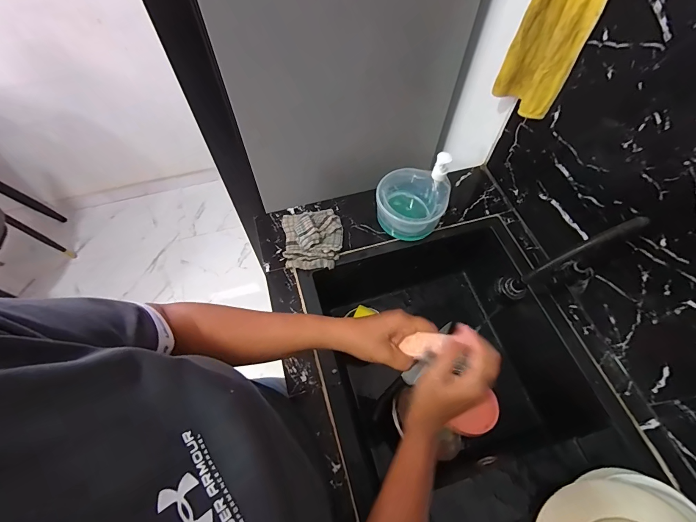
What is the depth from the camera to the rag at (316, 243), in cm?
74.8
